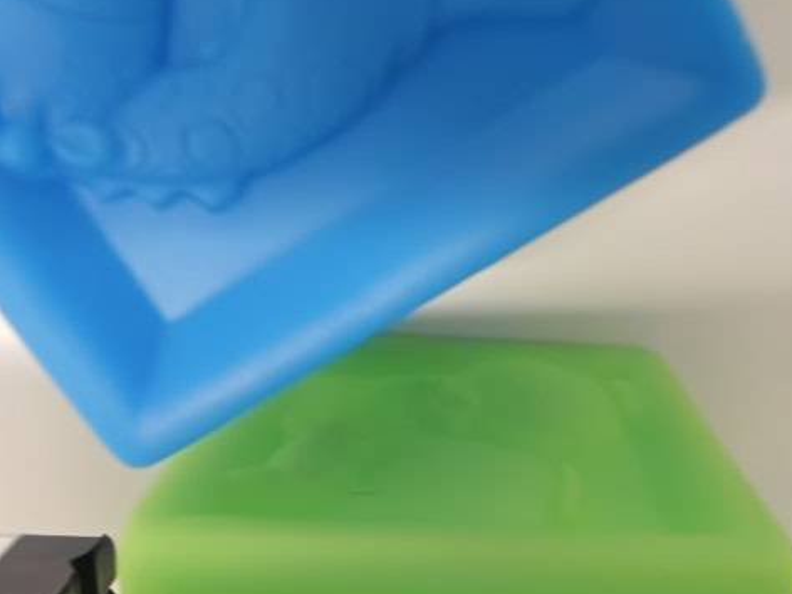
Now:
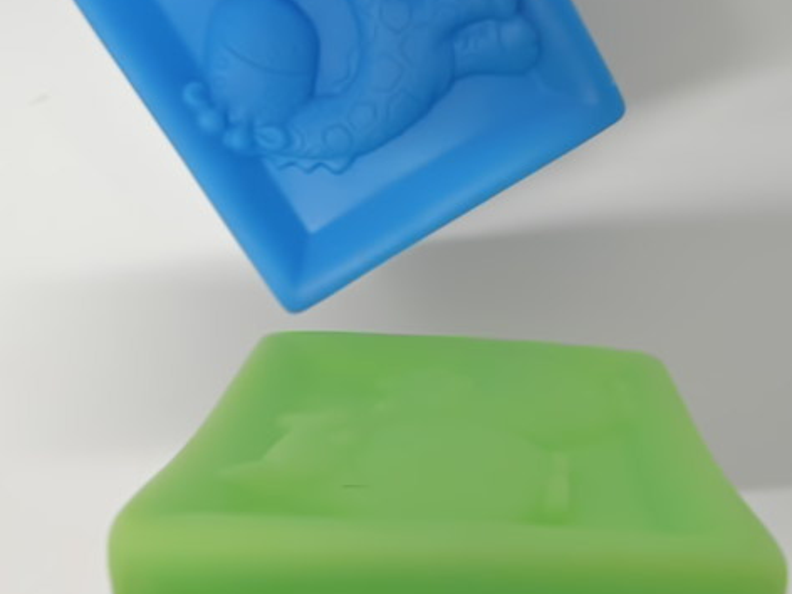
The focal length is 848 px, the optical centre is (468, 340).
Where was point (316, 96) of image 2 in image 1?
[168, 63]
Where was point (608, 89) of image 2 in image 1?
[739, 50]
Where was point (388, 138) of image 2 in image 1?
[309, 144]
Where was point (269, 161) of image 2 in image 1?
[81, 187]
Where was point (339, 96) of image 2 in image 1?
[212, 63]
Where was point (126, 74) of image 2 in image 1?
out of view
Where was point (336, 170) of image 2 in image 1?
[213, 205]
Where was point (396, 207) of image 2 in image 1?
[327, 273]
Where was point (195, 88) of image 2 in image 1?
out of view
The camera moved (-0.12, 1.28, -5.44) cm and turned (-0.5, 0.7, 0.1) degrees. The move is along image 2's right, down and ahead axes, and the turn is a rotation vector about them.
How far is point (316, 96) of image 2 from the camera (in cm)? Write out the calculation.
Same point in image 1: (168, 63)
Lens distortion: small
Corrected for the turn = (168, 63) rotated by (0.5, -0.7, -0.1) degrees = (155, 54)
Parallax in x = 155 - 316 = -161 px
Pixels from centre = 155 - 468 = -313 px
Depth = (focal length * move right - pixels from centre * move ahead) / parallax = (848 * (-0.12) - (-313) * (-5.44)) / (-161) = (-101.76 - 1702.72) / (-161) = -1804.48 / (-161) = 11.2 cm
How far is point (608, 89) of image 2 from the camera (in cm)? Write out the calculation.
Same point in image 1: (739, 50)
Lens distortion: small
Corrected for the turn = (739, 50) rotated by (0.5, -0.7, -0.1) degrees = (728, 42)
Parallax in x = 728 - 608 = 120 px
Pixels from centre = 728 - 468 = 260 px
Depth = (focal length * move right - pixels from centre * move ahead) / parallax = (848 * (-0.12) - 260 * (-5.44)) / 120 = (-101.76 - (-1414.4)) / 120 = 1312.64 / 120 = 10.9 cm
